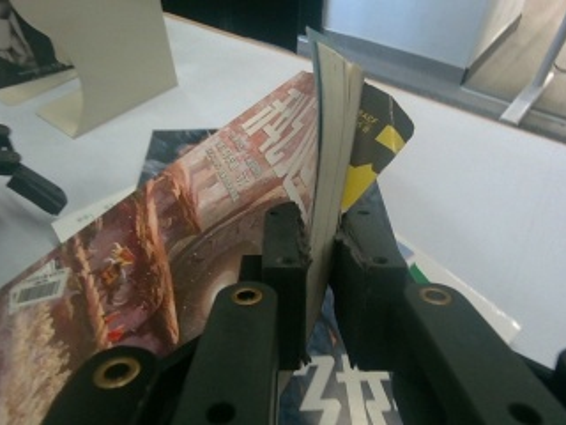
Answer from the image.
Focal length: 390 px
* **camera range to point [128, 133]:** 38.5cm.
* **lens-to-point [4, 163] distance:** 26.7cm.
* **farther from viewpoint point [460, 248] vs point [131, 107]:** Point [131, 107].
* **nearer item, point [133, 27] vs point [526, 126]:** Point [133, 27].
